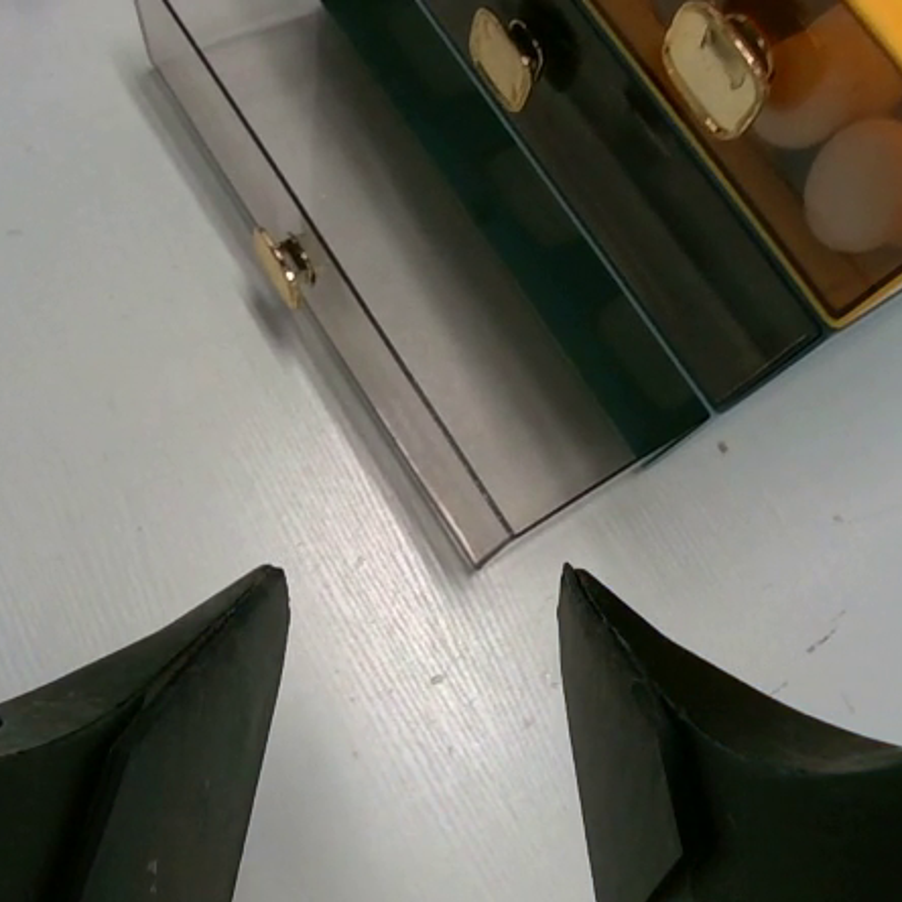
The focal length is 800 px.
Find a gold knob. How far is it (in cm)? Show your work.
Position in the image: (506, 51)
Edges: (482, 72), (531, 39)
Size in the image = sqrt((531 - 482)^2 + (72 - 39)^2) = 59 px
Physical size: about 2.4 cm
Distance = focal length * physical size / size in the image = 800 * 2.4 / 59 = 32.5 cm
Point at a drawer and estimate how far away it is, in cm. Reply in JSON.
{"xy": [517, 380], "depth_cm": 41.4}
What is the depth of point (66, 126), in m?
0.408
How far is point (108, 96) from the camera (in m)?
0.417
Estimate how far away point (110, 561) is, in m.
0.354
